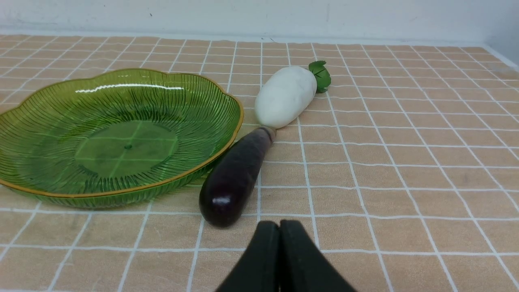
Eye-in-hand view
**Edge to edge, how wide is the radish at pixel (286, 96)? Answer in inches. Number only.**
2.3

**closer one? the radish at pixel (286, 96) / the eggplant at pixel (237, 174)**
eggplant

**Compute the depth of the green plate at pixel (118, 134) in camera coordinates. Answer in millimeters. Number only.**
419

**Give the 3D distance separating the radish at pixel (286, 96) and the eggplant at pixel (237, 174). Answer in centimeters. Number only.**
15.6

